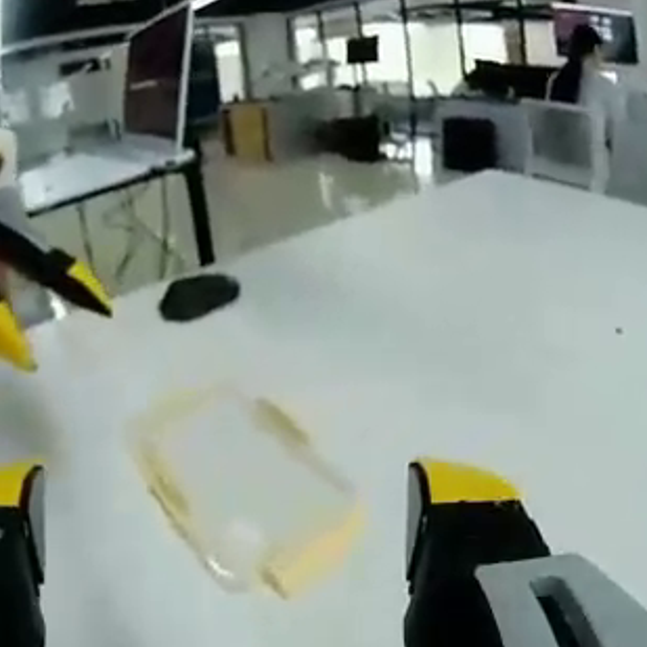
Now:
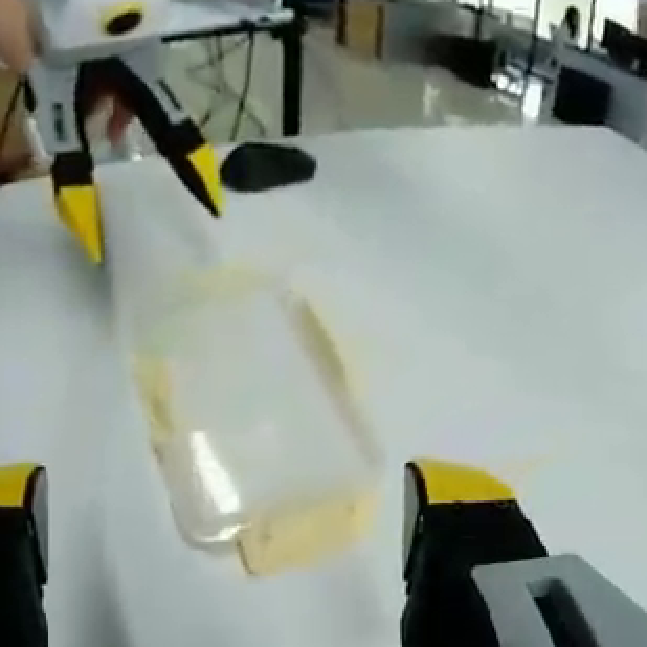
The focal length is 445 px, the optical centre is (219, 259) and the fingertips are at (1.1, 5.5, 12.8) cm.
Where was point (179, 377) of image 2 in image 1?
[177, 475]
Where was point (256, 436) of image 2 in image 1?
[249, 500]
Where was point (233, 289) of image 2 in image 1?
[198, 402]
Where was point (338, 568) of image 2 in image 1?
[337, 589]
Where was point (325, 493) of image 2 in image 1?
[315, 527]
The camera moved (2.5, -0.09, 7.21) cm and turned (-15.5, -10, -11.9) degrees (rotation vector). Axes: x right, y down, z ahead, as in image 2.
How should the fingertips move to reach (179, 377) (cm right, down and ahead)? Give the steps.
In image 1: (177, 475)
Lens distortion: too large to triangulate
Depth by eye: about 25.5 cm
Right of the camera: about -2.4 cm
Down from the camera: about 7.0 cm
From the fingertips = (right, down, depth) - fingertips = (-2.4, 7.0, 25.5) - (1.1, 5.5, 12.8) = (-3.5, 1.5, 12.7) cm
Between the fingers? no
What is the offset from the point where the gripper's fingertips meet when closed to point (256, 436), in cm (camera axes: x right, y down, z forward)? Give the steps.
In image 1: (249, 500)
Lens distortion: too large to triangulate
Depth by eye: about 22.2 cm
Right of the camera: about 2.0 cm
Down from the camera: about 9.4 cm
From the fingertips = (right, down, depth) - fingertips = (2.0, 9.4, 22.2) - (1.1, 5.5, 12.8) = (0.9, 3.9, 9.4) cm
Between the fingers? no
